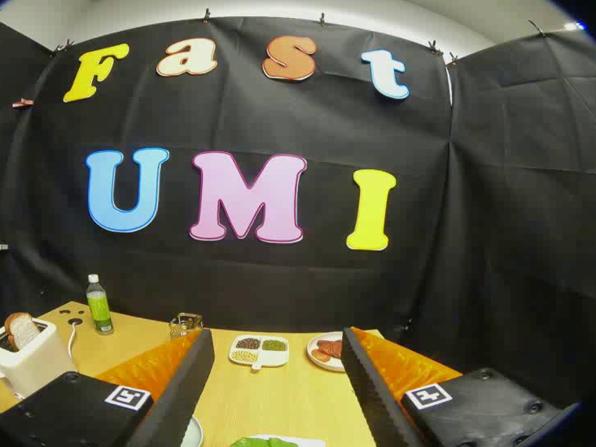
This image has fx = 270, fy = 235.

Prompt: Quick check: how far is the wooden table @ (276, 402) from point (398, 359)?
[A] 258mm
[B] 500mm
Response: [B] 500mm

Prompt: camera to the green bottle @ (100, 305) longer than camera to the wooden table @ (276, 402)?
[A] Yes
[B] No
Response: [A] Yes

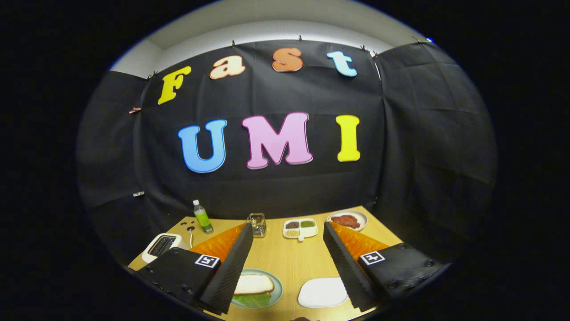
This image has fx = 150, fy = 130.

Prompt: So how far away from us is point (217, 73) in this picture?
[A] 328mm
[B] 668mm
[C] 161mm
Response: [B] 668mm

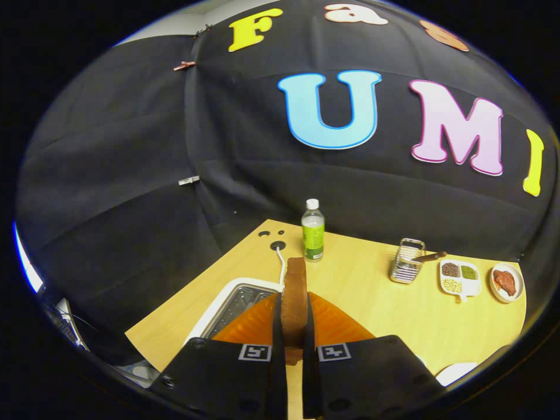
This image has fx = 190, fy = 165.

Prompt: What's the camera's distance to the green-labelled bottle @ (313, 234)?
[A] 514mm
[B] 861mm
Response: [A] 514mm

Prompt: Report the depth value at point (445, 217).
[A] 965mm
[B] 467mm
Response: [B] 467mm

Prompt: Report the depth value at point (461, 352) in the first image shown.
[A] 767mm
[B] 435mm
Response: [A] 767mm

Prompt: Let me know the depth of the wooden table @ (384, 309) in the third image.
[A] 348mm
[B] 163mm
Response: [A] 348mm

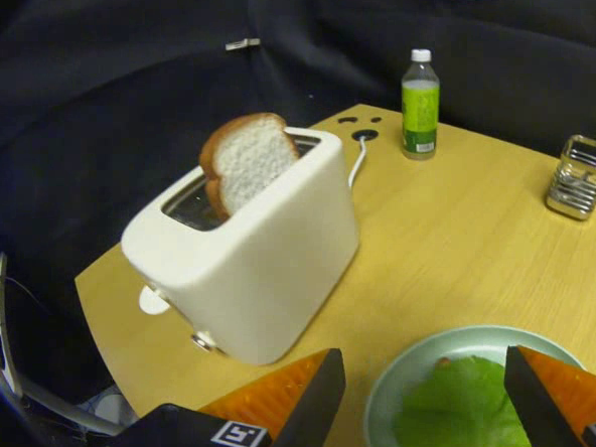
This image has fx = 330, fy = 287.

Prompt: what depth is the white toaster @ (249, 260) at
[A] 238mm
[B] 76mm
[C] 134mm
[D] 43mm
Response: [A] 238mm

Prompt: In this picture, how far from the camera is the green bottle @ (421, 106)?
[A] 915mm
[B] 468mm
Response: [B] 468mm

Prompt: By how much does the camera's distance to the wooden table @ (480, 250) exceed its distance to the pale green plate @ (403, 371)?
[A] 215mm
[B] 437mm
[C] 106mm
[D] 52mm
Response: [C] 106mm

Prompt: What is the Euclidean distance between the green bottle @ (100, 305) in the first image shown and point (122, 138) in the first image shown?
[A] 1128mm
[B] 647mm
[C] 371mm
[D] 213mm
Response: [B] 647mm

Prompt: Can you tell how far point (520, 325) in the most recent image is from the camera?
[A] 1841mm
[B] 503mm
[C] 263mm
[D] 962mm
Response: [C] 263mm

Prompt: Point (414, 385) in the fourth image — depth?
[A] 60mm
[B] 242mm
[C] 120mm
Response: [B] 242mm

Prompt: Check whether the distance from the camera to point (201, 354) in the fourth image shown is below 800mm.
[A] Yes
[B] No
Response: [A] Yes

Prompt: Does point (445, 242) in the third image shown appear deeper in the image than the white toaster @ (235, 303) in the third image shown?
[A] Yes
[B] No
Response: [A] Yes

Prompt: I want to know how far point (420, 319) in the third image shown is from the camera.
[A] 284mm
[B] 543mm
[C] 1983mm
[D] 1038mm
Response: [A] 284mm

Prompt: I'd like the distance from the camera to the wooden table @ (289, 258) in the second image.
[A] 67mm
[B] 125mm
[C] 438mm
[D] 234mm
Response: [C] 438mm

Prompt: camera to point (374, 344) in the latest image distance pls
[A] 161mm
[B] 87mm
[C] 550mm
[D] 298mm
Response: [D] 298mm

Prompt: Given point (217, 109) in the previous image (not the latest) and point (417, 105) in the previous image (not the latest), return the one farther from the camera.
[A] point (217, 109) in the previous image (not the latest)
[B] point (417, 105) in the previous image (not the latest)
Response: [A] point (217, 109) in the previous image (not the latest)

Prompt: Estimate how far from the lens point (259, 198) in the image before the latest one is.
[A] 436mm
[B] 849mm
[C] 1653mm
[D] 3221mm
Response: [B] 849mm

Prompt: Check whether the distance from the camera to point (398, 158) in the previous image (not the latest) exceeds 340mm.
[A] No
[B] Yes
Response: [B] Yes

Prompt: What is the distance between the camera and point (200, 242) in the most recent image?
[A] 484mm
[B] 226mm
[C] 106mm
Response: [B] 226mm

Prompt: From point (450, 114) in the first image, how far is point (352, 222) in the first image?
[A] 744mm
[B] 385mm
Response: [A] 744mm

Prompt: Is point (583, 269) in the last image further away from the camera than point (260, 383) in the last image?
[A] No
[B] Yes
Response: [B] Yes

